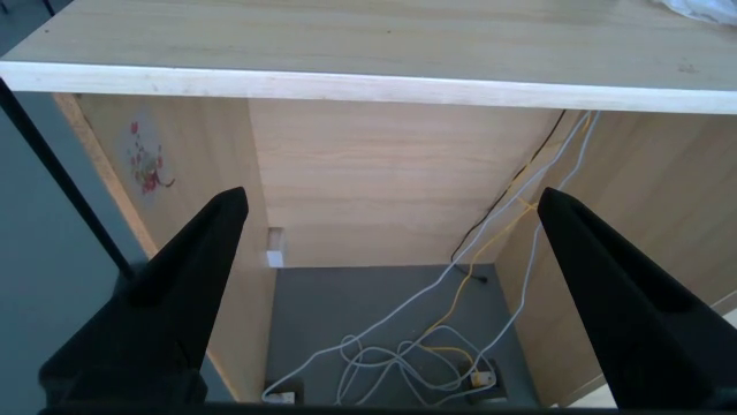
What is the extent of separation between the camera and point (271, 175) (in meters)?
0.92

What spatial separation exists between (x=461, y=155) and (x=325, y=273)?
564 millimetres

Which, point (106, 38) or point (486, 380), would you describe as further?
point (486, 380)

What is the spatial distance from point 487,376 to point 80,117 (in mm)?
1096

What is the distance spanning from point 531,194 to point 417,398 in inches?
24.89

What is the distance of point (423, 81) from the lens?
220 mm

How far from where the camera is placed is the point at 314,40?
0.813 ft

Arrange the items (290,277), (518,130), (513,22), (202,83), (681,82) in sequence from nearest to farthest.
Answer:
(202,83)
(681,82)
(513,22)
(518,130)
(290,277)

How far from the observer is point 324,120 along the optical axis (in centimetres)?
82.0

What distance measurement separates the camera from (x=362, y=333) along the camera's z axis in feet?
3.64

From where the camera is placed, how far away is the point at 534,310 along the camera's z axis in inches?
41.98

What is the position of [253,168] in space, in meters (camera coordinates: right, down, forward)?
(-0.259, -0.103, 0.842)

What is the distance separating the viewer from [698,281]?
2.066 ft

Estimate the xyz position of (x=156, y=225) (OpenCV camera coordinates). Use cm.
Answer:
(-19.8, 0.9, 35.1)

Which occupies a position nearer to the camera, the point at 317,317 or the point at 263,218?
the point at 263,218

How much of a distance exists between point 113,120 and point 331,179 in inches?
26.51

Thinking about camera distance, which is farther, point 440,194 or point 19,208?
point 19,208

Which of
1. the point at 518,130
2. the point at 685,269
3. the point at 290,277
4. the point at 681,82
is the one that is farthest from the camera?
the point at 290,277

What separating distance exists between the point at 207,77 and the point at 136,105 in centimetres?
15.7

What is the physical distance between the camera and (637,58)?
0.903 feet

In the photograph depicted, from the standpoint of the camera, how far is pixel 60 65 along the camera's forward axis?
7.93 inches

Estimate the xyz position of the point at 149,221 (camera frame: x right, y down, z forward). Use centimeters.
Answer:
(-19.7, 0.6, 33.7)

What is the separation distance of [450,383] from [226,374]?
2.168 feet
